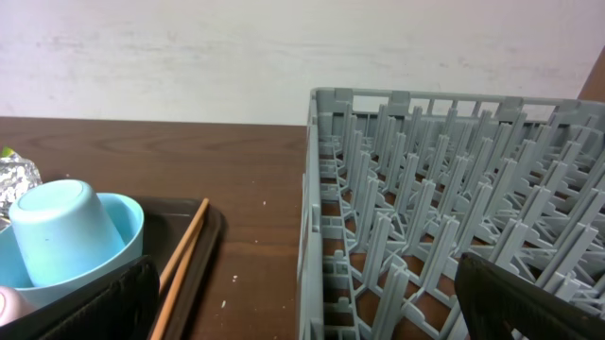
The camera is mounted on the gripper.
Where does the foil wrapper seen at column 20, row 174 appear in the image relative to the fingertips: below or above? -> Above
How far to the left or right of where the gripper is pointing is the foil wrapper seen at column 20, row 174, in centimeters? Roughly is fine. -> Left 33 centimeters
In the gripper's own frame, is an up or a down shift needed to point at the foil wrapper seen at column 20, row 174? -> Down
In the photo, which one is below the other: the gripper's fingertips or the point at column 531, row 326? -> The point at column 531, row 326
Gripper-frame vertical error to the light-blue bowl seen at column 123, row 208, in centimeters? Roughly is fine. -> Down 10 centimeters
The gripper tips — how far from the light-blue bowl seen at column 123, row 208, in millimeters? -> Roughly 282 millimeters
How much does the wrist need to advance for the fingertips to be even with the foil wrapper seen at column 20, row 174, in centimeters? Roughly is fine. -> Roughly 25 centimeters
